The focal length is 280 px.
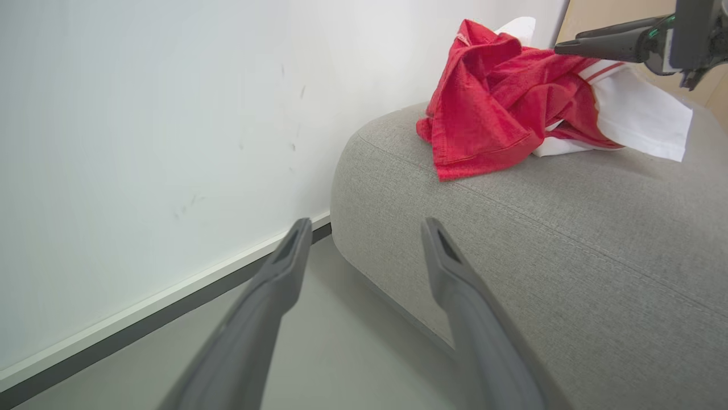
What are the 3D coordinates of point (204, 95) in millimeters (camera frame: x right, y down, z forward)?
(-222, -163, 366)

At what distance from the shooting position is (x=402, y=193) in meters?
0.353

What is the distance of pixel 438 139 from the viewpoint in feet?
1.015

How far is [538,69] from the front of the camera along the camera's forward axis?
0.948ft

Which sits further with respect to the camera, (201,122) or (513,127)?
(201,122)

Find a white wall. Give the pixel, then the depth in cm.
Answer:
(142, 143), 34.0 cm

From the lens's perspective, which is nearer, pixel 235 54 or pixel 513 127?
pixel 513 127

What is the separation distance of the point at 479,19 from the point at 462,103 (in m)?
0.615

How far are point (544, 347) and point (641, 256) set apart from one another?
12.4 centimetres

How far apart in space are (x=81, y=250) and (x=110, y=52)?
25.2 cm

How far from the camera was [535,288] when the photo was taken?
0.269m

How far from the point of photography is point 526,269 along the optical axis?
10.74 inches

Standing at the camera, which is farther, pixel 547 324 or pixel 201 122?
pixel 201 122

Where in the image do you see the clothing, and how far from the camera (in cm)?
(489, 102), 29.2 cm

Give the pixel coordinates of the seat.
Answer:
(568, 228)

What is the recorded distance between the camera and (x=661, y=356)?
0.214 m

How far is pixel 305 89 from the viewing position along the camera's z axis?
46.9 centimetres

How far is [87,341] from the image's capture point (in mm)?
379

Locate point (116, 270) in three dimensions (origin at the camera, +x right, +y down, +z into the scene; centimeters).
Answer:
(-36.5, 8.1, 38.1)

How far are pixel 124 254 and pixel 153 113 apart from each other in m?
0.207
